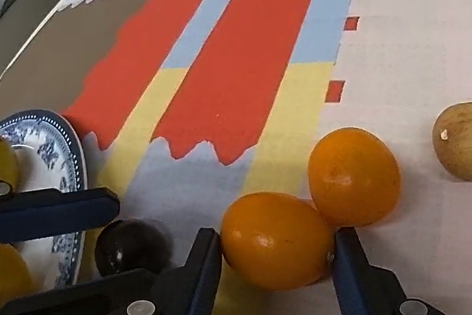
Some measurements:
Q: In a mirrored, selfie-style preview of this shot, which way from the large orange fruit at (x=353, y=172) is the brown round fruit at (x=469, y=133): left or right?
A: left
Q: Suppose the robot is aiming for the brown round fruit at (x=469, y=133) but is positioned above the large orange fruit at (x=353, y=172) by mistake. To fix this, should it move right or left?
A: right
